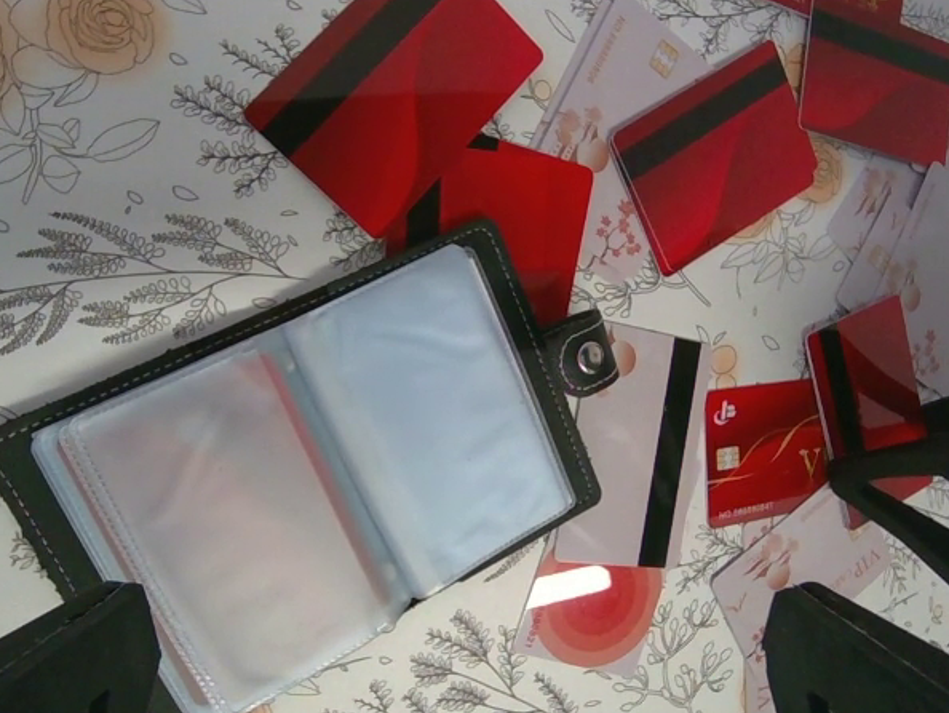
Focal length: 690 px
3D distance between the card holder at (309,467) and the red credit card at (374,109) (cm) = 11
the card holder at (309,467) length (cm) = 15
the card holder at (309,467) aperture needed (cm) = 10
